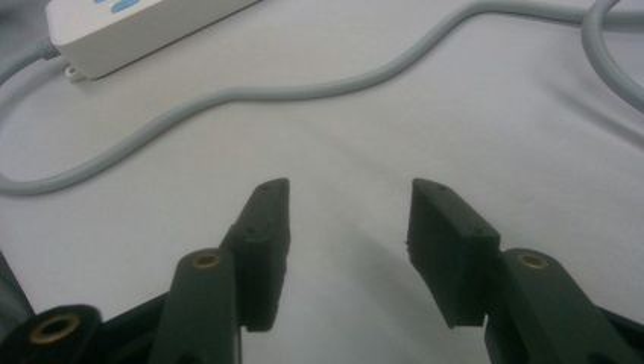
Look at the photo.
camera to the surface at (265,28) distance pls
22.7 cm, roughly.

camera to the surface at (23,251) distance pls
16.2 cm, roughly.

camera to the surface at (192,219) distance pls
15.7 cm, roughly.

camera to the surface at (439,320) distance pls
12.0 cm, roughly.

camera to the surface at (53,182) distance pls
17.7 cm, roughly.

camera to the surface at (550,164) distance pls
14.4 cm, roughly.

